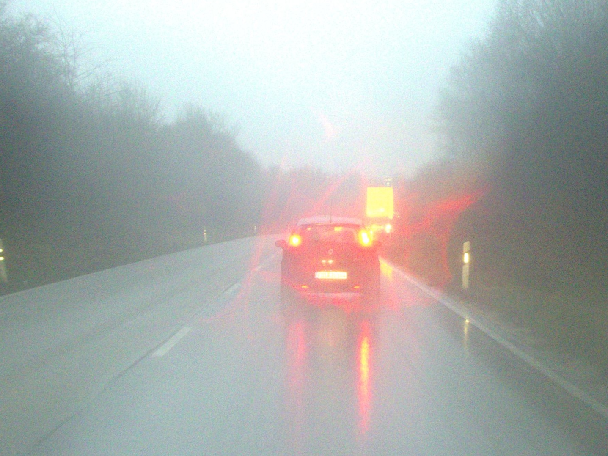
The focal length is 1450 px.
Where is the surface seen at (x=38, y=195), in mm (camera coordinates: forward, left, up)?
(51218, 9344, 1128)

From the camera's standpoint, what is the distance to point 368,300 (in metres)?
23.0

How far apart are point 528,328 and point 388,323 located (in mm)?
3938

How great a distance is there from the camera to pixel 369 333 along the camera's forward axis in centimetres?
2311

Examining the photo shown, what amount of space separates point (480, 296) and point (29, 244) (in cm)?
901

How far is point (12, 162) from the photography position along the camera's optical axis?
47487 millimetres

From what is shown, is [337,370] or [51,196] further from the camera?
[51,196]

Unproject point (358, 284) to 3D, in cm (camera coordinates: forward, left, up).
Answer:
(2307, -87, -89)

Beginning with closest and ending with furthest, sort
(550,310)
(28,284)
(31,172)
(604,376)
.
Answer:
(604,376), (550,310), (28,284), (31,172)

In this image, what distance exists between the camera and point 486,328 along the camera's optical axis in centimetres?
2878

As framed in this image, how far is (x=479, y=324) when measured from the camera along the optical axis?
2900 centimetres

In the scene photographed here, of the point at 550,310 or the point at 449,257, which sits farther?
the point at 449,257

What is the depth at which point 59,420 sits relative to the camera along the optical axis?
419 inches

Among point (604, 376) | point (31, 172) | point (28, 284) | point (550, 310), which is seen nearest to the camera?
point (604, 376)

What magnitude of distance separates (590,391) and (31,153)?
4171cm

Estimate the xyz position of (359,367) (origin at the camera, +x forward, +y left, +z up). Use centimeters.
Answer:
(2295, -89, -220)

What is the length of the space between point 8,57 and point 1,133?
2.51m

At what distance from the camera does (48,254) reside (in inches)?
1139

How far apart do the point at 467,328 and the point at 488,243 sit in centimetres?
175

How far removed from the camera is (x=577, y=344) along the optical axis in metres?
16.9

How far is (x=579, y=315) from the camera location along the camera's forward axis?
20.4 metres

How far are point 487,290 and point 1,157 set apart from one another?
67.9 feet

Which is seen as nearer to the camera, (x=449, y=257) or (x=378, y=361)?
(x=378, y=361)
